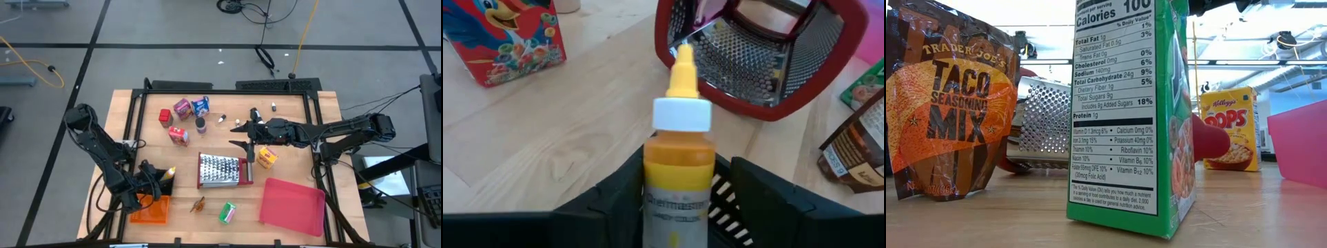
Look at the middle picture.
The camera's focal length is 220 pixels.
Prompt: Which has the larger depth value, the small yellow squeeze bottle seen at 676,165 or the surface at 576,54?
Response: surface at 576,54

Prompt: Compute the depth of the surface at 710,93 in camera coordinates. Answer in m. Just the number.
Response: 0.224

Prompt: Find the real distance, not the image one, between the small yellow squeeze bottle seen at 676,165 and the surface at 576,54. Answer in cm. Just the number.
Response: 18.4

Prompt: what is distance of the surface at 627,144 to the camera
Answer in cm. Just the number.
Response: 17.5

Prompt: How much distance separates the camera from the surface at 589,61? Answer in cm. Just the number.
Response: 22.1

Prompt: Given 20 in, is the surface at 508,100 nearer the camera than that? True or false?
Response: True.

